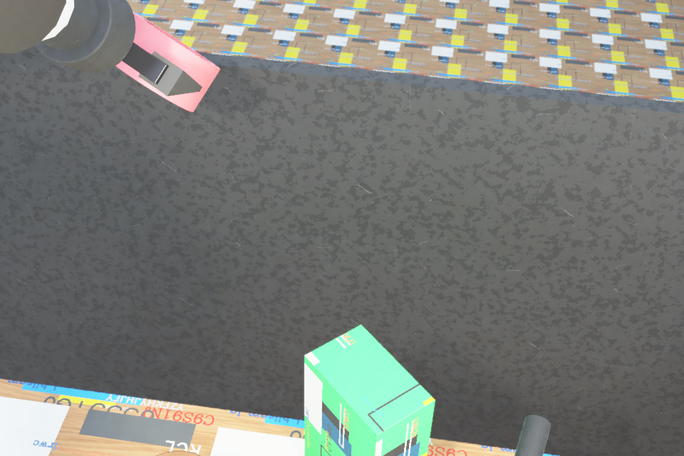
[request] Find the depth of the spot at pixel column 315, row 419. [centimeters] No need to be exact. Just the number.
[reply] 87
[request] Figure out whether the spot at pixel column 545, row 71 or the spot at pixel column 395, row 434 is nearer the camera.
[reply] spot at pixel column 395, row 434
[request] Which one is deeper in the image, the spot at pixel column 291, row 249 or the spot at pixel column 108, row 40?
[reply] spot at pixel column 291, row 249
